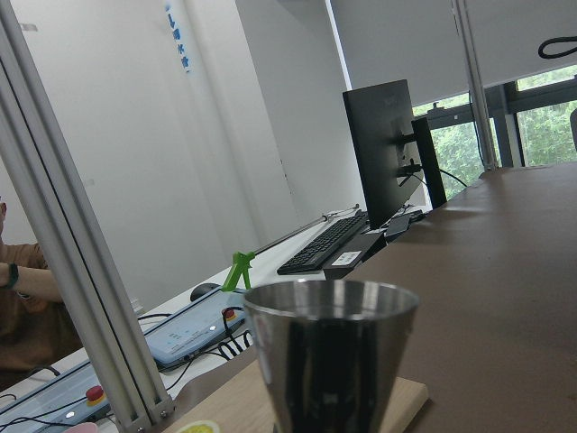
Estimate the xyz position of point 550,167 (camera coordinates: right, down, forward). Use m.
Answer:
(0.734, -0.145, 1.175)

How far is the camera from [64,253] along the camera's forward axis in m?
0.467

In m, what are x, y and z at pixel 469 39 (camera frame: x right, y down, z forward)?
(0.522, -0.520, 1.211)

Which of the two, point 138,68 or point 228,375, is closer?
point 228,375

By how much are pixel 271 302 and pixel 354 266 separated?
28.18 inches

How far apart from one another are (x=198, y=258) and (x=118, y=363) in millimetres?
2389

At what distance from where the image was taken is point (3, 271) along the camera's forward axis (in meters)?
1.055

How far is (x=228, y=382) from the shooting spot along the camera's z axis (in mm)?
551

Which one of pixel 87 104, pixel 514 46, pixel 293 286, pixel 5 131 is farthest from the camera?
pixel 87 104

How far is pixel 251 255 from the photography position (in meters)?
1.210

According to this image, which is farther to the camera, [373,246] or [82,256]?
[373,246]

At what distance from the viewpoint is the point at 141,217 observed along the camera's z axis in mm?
2582

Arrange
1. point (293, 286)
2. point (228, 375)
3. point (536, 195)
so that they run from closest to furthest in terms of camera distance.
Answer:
point (293, 286), point (228, 375), point (536, 195)

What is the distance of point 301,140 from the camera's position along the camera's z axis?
257.6cm

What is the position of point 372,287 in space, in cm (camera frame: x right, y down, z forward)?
(6.1, 5.0, 30.8)

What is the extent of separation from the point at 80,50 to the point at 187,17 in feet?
2.064

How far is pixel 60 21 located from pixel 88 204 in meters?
2.341

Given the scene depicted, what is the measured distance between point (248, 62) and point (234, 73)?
11.8cm

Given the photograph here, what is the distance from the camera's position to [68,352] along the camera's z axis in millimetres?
1368

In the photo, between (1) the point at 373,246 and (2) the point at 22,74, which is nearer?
(2) the point at 22,74

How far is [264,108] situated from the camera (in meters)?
2.381

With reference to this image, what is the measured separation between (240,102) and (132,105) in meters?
0.685

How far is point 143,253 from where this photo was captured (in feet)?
8.468
